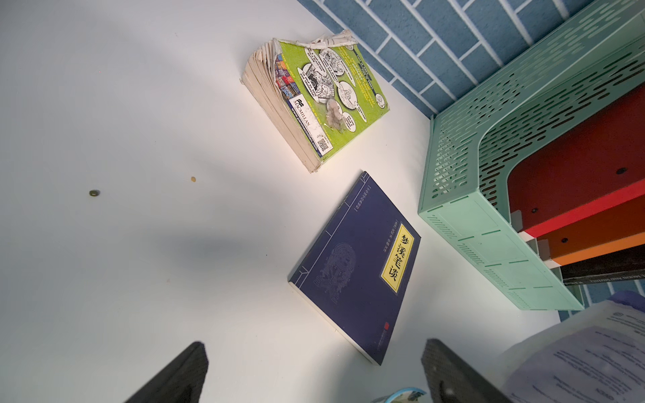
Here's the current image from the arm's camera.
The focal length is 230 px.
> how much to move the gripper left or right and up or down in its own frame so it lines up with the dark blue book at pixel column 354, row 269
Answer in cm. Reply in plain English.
Aligning the claw with the dark blue book at pixel column 354, row 269 in gripper coordinates takes 4.6 centimeters to the right and 8.1 centimeters down.
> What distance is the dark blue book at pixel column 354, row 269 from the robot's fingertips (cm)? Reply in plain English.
The dark blue book at pixel column 354, row 269 lies roughly 17.1 centimeters from the fingertips.
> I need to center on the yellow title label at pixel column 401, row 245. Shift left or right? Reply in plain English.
With the gripper as reference, the yellow title label at pixel column 401, row 245 sits to the right.
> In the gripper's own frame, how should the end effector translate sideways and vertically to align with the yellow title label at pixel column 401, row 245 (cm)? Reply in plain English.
The in-plane displacement from the gripper axis to the yellow title label at pixel column 401, row 245 amounts to 12.0 centimeters to the right and 8.8 centimeters down.
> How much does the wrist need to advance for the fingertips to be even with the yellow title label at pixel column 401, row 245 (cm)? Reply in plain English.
Measured along the approach axis, the fingertips are short of the yellow title label at pixel column 401, row 245 by 19.9 centimeters.
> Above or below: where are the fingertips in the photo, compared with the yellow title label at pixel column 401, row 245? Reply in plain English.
The fingertips appear below the yellow title label at pixel column 401, row 245 in the photo.
